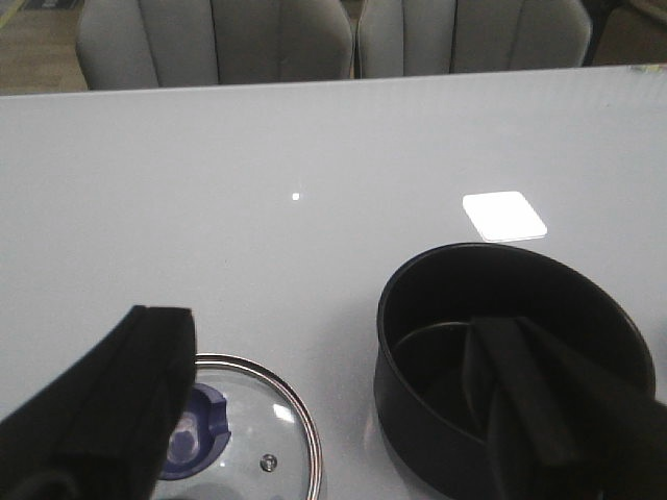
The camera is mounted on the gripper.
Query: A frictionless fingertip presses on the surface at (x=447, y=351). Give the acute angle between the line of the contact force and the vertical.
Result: approx. 1 degree
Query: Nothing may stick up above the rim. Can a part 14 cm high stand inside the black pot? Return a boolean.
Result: false
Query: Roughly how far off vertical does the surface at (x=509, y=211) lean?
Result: approx. 89 degrees
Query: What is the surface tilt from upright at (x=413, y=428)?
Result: approx. 3 degrees
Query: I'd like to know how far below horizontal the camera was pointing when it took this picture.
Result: approx. 43 degrees
